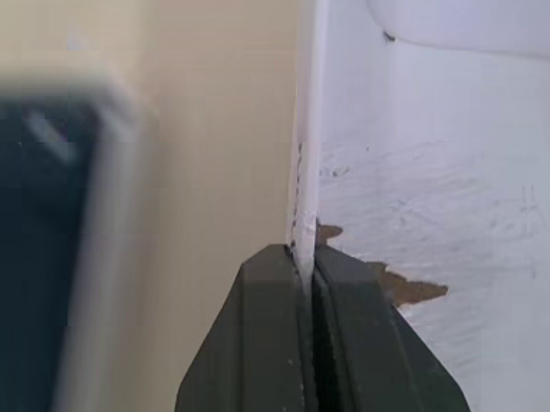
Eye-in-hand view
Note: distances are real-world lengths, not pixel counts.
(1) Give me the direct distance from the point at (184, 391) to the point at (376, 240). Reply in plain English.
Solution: The estimated distance from the point at (376, 240) to the point at (184, 391) is 0.059 m.
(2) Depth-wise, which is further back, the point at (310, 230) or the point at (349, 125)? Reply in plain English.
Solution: Checking the point at (310, 230) against the point at (349, 125), the farther from the camera turns out to be the point at (349, 125).
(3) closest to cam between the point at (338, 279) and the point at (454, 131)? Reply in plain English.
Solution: Comparing the point at (338, 279) and the point at (454, 131), the smaller distance from the camera belongs to the point at (338, 279).
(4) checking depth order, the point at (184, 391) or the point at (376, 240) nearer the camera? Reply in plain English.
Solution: Depth-wise, of the point at (184, 391) and the point at (376, 240), the nearer is the point at (184, 391).
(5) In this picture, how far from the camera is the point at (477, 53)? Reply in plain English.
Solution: The camera depth at the point at (477, 53) is 0.122 m.
